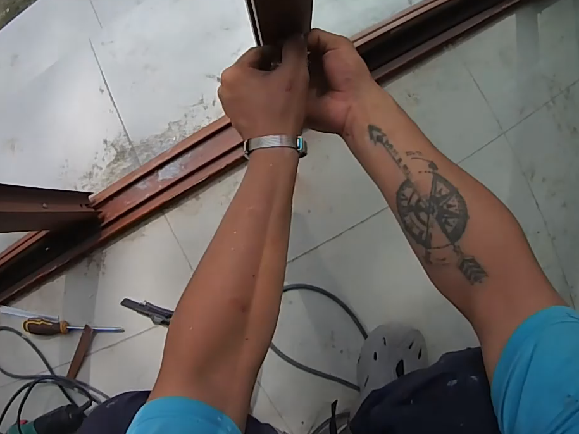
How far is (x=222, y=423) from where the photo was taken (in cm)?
24.5

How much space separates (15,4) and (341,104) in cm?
123.3

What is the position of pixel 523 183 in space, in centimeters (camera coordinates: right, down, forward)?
(43.6, -4.8, 63.1)

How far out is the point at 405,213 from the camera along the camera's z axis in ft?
1.08

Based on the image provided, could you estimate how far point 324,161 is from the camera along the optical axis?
2.060ft

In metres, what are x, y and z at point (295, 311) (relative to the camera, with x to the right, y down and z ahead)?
(0.011, 0.158, 0.641)

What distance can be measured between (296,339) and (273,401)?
13.2cm

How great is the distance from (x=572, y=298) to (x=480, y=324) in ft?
1.87

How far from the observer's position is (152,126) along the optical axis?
0.63 m

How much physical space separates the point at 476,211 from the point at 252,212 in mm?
183

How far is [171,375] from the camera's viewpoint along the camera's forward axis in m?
0.27

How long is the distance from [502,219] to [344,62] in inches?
7.97

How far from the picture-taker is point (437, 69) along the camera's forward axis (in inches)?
24.46

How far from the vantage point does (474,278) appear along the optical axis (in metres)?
0.29

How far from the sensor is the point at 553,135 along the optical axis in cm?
62.5

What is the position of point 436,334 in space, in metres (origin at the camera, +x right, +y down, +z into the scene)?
(0.262, 0.216, 0.647)

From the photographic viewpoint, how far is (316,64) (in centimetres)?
37.5

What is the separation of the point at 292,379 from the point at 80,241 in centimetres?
44.2
